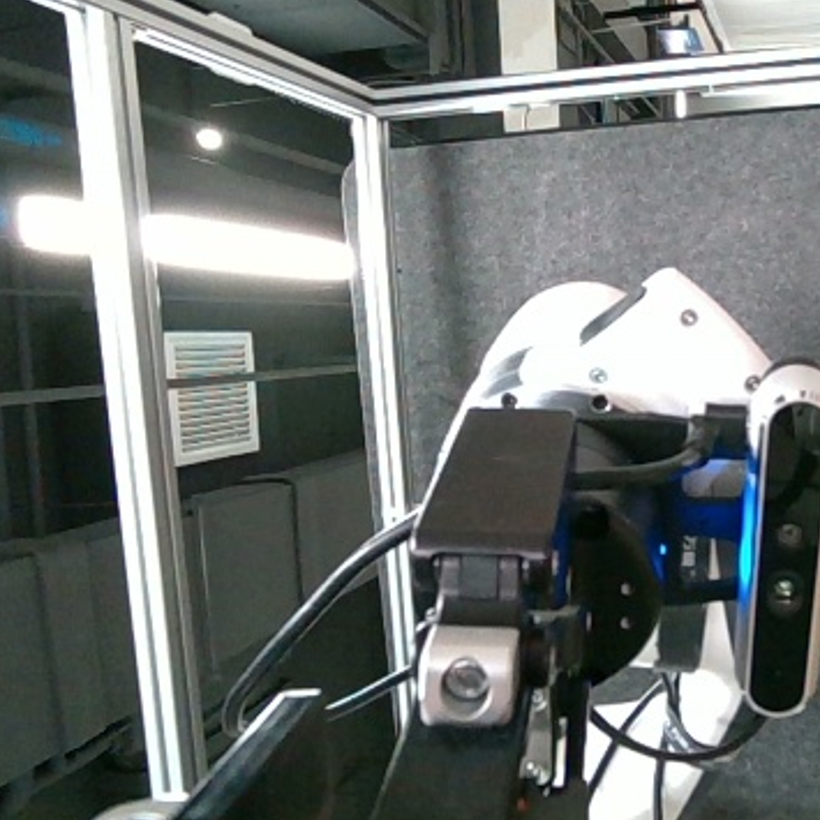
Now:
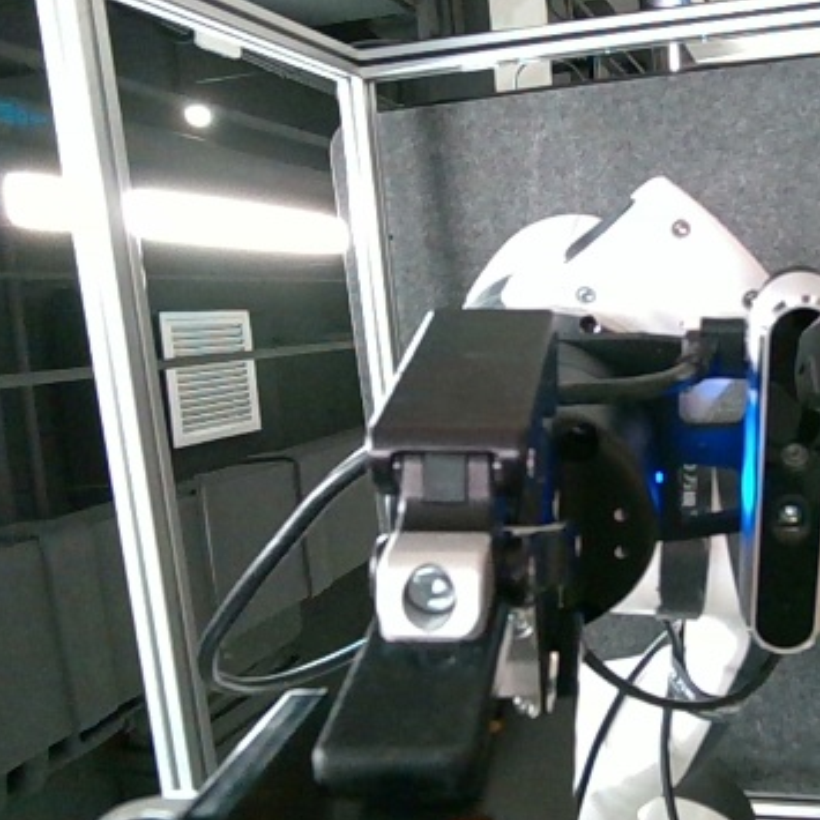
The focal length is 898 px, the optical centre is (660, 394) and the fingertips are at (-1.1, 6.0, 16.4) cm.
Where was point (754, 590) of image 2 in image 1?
[748, 657]
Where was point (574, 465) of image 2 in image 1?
[585, 543]
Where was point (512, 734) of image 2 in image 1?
[534, 810]
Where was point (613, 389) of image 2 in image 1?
[623, 475]
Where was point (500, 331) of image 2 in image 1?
[526, 433]
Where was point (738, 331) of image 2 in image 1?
[739, 417]
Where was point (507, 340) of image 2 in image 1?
[532, 444]
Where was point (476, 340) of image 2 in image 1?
[505, 443]
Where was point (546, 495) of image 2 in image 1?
[563, 579]
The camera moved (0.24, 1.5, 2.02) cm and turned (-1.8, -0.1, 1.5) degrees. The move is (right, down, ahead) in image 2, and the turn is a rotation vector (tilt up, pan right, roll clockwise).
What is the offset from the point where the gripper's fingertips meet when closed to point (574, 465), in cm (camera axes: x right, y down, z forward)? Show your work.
Same point in image 1: (585, 543)
Lens distortion: small
Corrected for the turn = (585, 543) rotated by (1.8, 0.1, -1.5) degrees = (590, 516)
Shift in y = 516 - 465 = 51 px
Pixels from centre = 516 - 394 = 122 px
Depth = (focal length * move down - pixels from centre * move ahead) / shift = (898 * 1.5 - 122 * 2.02) / 51 = (1347 - 246.44) / 51 = 1100.56 / 51 = 21.6 cm
Right of the camera = (x - centre x) * depth / focal length = (574 - 660) * 21.6 / 898 = -2.1 cm
Down from the camera = (y - centre y) * depth / focal length = (465 - 394) * 21.6 / 898 = 1.7 cm
Offset = (right, down, depth) - fingertips = (-2.1, 1.7, 21.6) - (-1.1, 6.0, 16.4) = (-1.0, -4.3, 5.2) cm
Between the fingers? no
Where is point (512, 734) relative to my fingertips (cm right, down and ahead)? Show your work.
Same point in image 1: (534, 810)
Lens distortion: small
Corrected for the turn = (534, 810) rotated by (1.8, 0.1, -1.5) degrees = (548, 779)
Shift in y = 779 - 734 = 45 px
Pixels from centre = 779 - 394 = 385 px
Depth = (focal length * move down - pixels from centre * move ahead) / shift = (898 * 1.5 - 385 * 2.02) / 45 = (1347 - 777.7) / 45 = 569.3 / 45 = 12.7 cm
Right of the camera = (x - centre x) * depth / focal length = (512 - 660) * 12.7 / 898 = -2.1 cm
Down from the camera = (y - centre y) * depth / focal length = (734 - 394) * 12.7 / 898 = 4.8 cm
Offset = (right, down, depth) - fingertips = (-2.1, 4.8, 12.7) - (-1.1, 6.0, 16.4) = (-1.0, -1.2, -3.7) cm
Between the fingers? maybe
